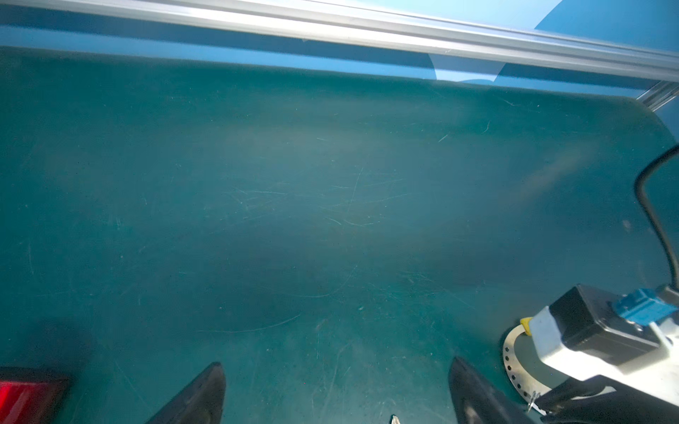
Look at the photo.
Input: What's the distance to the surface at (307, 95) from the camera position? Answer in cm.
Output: roughly 32.8 cm
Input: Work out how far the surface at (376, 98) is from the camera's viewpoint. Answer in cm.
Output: roughly 35.2 cm
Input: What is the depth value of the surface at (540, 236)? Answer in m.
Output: roughly 0.305 m
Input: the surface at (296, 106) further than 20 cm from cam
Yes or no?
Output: yes
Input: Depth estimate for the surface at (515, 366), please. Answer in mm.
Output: roughly 229 mm
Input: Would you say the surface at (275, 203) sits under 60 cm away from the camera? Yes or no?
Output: yes
